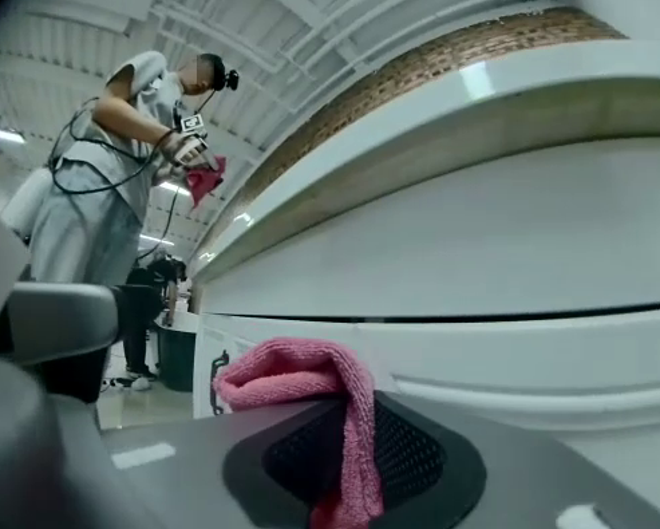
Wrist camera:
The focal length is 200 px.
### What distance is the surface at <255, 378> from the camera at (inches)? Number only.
3.8

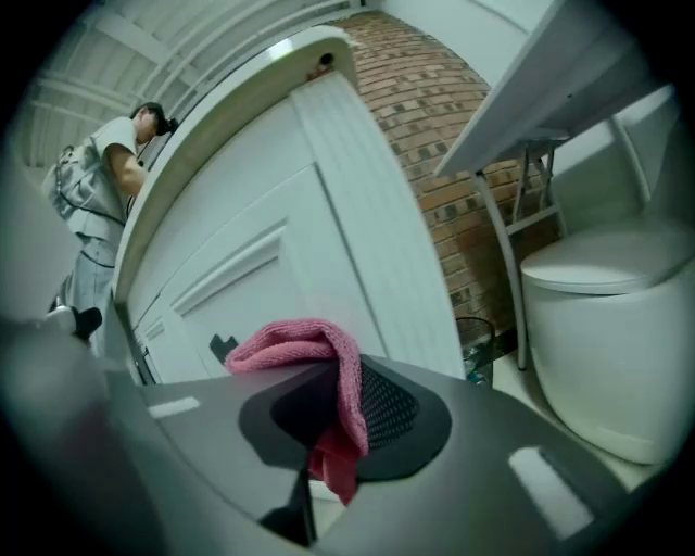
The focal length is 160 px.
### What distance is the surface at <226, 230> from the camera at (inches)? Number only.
4.8

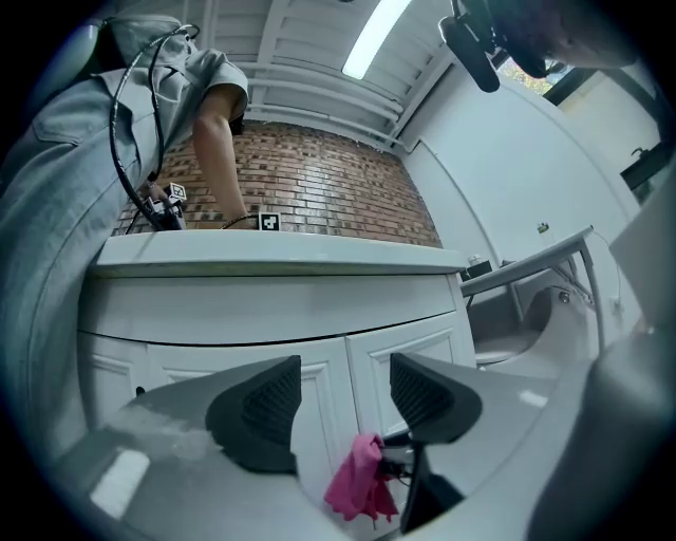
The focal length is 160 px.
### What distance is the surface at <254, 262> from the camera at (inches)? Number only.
7.1

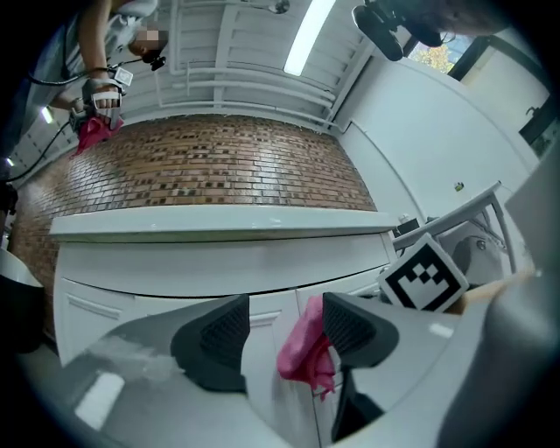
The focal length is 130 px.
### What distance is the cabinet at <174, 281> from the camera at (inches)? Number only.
6.7

